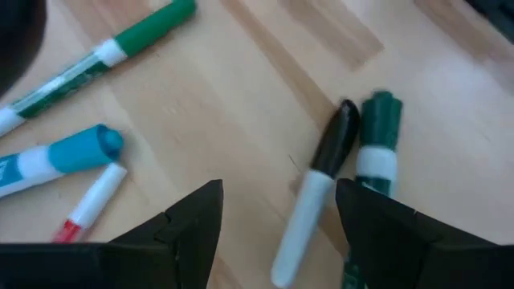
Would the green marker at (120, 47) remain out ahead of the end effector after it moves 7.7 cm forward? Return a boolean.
False
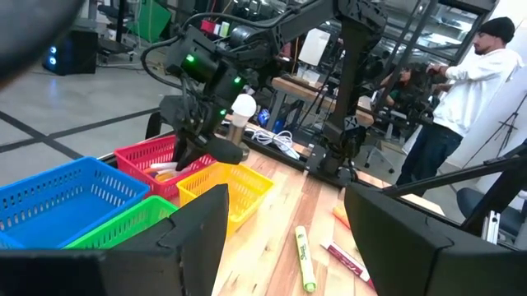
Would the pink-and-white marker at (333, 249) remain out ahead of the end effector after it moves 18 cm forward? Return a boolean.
True
